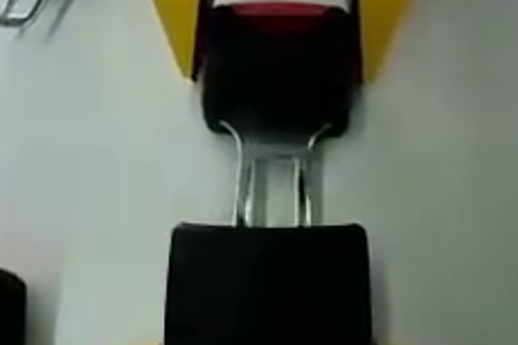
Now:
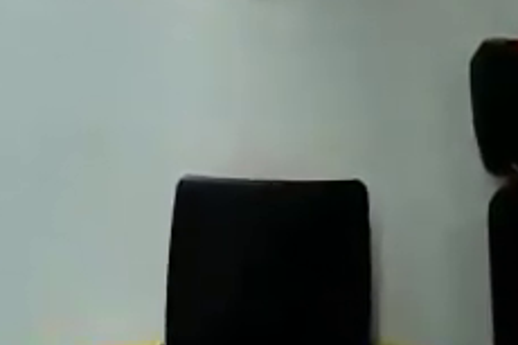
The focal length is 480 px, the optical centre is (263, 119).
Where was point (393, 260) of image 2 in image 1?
[84, 331]
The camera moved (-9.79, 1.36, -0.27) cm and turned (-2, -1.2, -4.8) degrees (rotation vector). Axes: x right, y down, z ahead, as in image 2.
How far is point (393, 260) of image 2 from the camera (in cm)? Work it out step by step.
In image 1: (84, 331)
Lens distortion: too large to triangulate
Estimated depth ~ 13.9 cm
